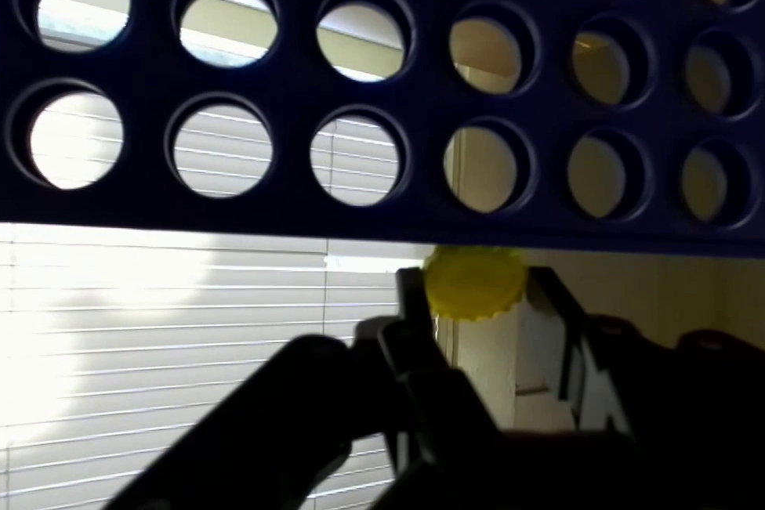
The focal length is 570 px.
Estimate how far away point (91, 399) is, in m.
0.567
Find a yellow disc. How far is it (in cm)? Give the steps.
Location: (475, 291)
Edges: (474, 246), (474, 321)
Span in pixels = 321 − 246 = 75 px
Physical span ≈ 2.2 cm
Distance from the camera = focal length × physical span / span in pixels = 570 × 2.2 / 75 = 16.7 cm
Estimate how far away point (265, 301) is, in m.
0.662
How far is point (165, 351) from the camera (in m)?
0.604
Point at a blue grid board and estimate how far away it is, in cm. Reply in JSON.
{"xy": [418, 95], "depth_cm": 15.5}
